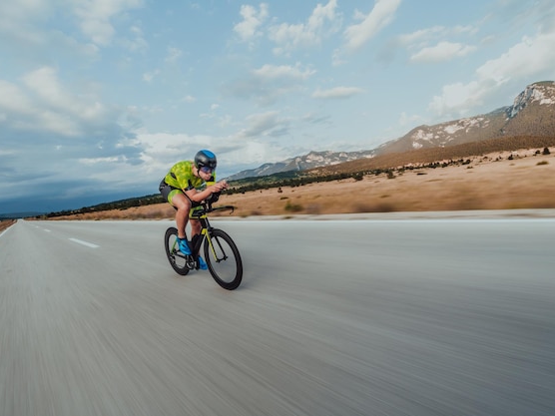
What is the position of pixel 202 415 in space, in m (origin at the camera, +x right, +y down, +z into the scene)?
(-0.37, 1.01, 1.52)

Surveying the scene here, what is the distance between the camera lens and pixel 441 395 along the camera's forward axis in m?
1.45

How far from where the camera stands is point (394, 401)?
4.78 feet

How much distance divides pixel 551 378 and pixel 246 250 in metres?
4.65

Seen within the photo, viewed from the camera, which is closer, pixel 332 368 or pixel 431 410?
pixel 431 410

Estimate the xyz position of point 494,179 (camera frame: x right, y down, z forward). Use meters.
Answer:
(7.05, -0.94, 10.41)

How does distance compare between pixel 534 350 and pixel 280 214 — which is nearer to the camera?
pixel 534 350

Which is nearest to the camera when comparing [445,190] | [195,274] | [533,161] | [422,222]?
[195,274]

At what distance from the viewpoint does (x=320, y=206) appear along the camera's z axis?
1254cm

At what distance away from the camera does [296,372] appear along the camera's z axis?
5.83ft

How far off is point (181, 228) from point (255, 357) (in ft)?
8.42

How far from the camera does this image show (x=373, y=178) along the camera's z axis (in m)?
38.7

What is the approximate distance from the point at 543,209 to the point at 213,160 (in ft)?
21.5

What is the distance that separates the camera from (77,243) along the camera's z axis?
10.7 meters

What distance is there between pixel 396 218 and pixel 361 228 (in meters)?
1.18

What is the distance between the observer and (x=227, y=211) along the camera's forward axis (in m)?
18.8

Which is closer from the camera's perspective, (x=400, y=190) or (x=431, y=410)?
(x=431, y=410)

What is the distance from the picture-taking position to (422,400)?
1443 millimetres

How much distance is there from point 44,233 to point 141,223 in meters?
9.53

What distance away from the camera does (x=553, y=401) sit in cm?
134

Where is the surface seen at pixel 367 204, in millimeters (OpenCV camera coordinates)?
(3123, -137, 11005)

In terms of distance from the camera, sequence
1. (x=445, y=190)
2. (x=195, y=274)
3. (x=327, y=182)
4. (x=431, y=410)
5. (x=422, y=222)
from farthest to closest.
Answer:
(x=327, y=182) → (x=445, y=190) → (x=422, y=222) → (x=195, y=274) → (x=431, y=410)

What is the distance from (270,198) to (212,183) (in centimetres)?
1800
